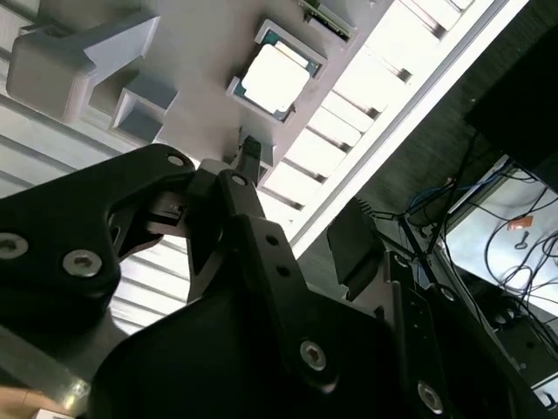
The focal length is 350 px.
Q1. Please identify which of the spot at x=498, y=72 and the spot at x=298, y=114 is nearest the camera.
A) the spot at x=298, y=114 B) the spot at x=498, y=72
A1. A) the spot at x=298, y=114

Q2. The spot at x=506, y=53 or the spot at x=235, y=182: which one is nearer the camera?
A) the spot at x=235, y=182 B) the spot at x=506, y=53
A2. A) the spot at x=235, y=182

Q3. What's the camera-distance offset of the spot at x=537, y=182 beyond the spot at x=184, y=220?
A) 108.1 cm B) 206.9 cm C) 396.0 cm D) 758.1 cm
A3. A) 108.1 cm

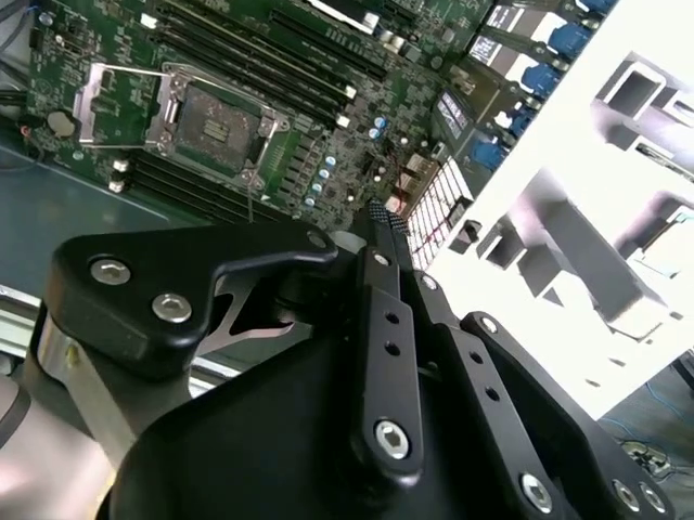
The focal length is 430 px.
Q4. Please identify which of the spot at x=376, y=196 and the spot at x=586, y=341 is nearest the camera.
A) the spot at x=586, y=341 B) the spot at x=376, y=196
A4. B) the spot at x=376, y=196

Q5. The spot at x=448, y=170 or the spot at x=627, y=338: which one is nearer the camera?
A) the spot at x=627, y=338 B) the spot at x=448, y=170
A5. B) the spot at x=448, y=170

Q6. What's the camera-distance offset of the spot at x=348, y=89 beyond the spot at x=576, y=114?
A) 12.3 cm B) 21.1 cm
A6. A) 12.3 cm

